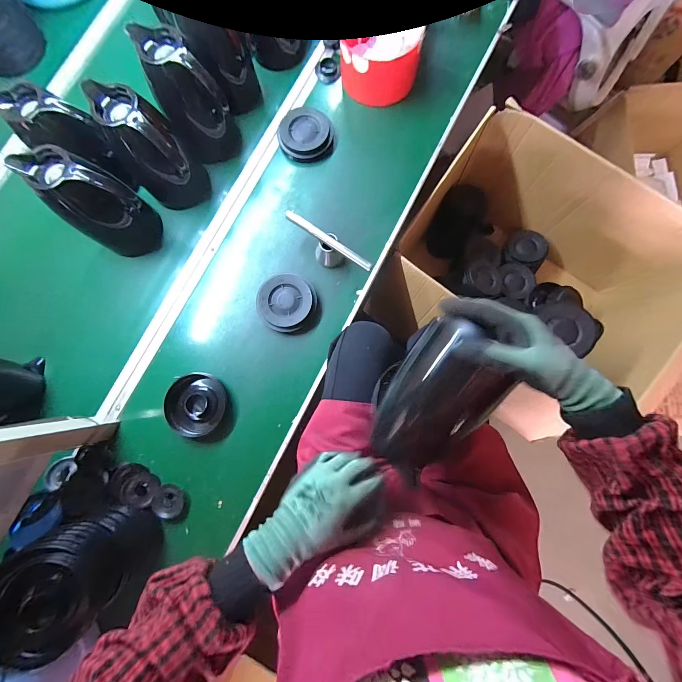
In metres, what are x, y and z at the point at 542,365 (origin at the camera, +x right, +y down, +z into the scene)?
(0.196, 0.024, 0.290)

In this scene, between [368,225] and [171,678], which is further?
[368,225]

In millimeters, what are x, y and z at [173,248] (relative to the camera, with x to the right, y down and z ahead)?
(-375, -206, 671)

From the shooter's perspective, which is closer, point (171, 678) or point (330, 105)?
point (171, 678)

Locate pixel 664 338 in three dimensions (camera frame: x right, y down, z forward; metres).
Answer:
(0.705, -0.005, 0.653)

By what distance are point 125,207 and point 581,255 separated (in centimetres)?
120.5

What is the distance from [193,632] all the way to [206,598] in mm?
27

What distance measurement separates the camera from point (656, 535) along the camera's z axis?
0.268 m

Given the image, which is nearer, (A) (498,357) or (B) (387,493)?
(A) (498,357)

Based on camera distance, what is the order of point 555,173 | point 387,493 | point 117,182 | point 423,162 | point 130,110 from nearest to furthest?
1. point 387,493
2. point 130,110
3. point 117,182
4. point 423,162
5. point 555,173

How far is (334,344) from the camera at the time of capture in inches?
22.67

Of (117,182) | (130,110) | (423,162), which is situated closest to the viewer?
(130,110)

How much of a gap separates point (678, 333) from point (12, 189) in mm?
1468

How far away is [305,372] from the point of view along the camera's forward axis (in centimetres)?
60.6

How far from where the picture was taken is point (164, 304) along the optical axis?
2.058 feet

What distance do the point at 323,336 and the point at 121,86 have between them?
0.524m

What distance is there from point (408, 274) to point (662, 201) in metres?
0.594

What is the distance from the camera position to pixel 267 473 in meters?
0.583

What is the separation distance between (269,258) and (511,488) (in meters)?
0.617

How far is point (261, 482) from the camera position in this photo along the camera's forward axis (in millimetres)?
581

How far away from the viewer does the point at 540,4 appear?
847mm

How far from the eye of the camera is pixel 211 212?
670mm

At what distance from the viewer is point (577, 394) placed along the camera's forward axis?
0.288 meters
